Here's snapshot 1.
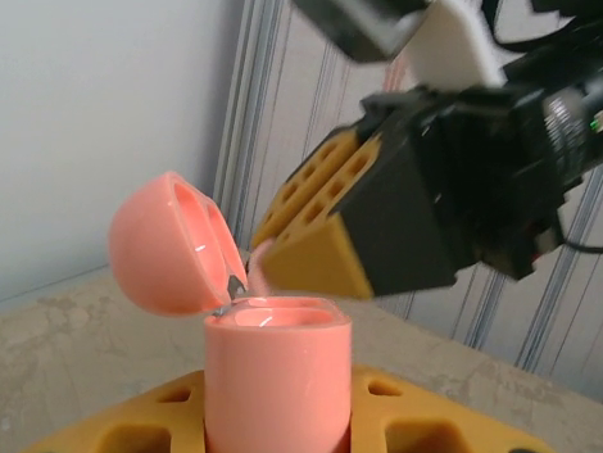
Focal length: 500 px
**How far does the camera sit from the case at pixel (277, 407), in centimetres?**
Approx. 6.3 centimeters.

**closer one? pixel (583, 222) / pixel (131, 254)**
Pixel (131, 254).

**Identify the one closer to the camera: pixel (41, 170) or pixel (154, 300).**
Pixel (154, 300).

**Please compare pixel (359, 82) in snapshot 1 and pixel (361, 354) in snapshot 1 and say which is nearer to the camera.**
Pixel (361, 354) in snapshot 1.

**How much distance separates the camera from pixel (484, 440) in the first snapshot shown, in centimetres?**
Approx. 6.6 centimeters.

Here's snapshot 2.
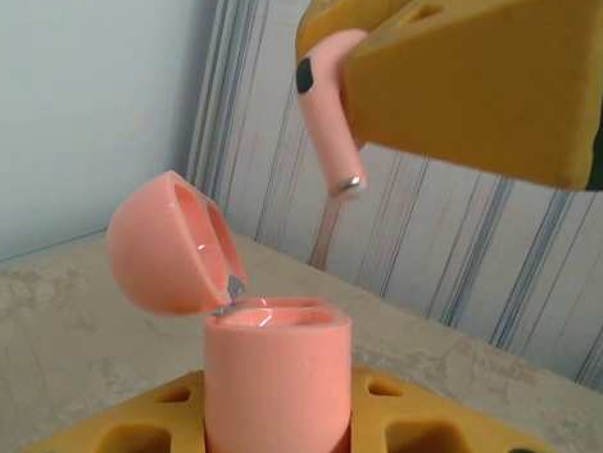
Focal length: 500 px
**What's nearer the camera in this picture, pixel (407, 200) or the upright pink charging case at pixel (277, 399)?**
The upright pink charging case at pixel (277, 399).

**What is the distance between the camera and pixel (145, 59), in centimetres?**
Approx. 75.9 centimeters.

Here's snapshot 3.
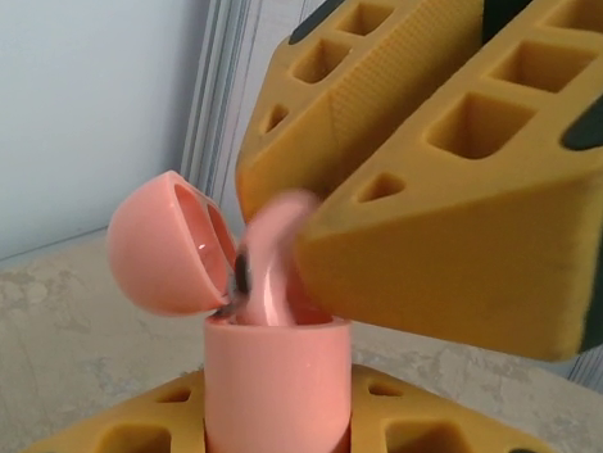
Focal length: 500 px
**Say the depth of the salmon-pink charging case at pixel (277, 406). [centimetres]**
Approx. 6.3 centimeters.

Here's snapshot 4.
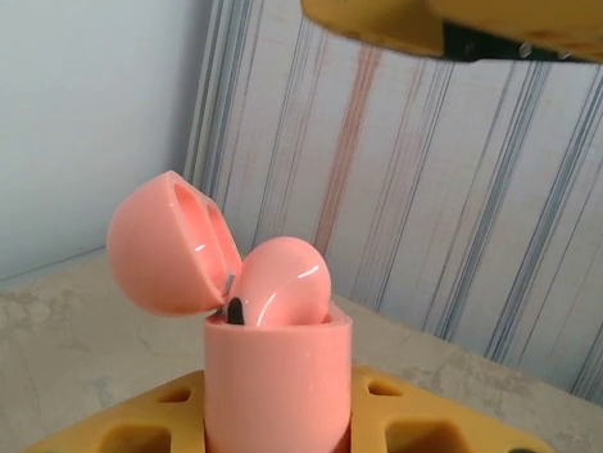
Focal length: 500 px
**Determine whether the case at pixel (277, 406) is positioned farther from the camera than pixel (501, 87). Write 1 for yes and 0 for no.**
0

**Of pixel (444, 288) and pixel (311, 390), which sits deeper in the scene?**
Pixel (444, 288).

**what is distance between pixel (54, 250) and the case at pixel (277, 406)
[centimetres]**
Approx. 77.7 centimeters.

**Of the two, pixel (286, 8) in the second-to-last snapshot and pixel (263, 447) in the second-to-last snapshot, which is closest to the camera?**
Pixel (263, 447) in the second-to-last snapshot.

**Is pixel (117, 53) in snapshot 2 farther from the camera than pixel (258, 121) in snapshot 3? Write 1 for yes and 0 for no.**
1

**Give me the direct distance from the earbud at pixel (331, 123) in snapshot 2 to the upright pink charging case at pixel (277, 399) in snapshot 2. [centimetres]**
Approx. 4.1 centimeters.

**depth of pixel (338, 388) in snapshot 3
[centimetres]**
Approx. 6.7 centimeters.

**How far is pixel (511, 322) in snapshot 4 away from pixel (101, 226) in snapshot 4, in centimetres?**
Approx. 65.1 centimeters.

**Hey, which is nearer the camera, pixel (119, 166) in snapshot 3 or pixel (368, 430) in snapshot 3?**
Pixel (368, 430) in snapshot 3.

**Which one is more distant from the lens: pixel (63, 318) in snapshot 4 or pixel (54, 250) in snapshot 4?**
Pixel (54, 250) in snapshot 4.

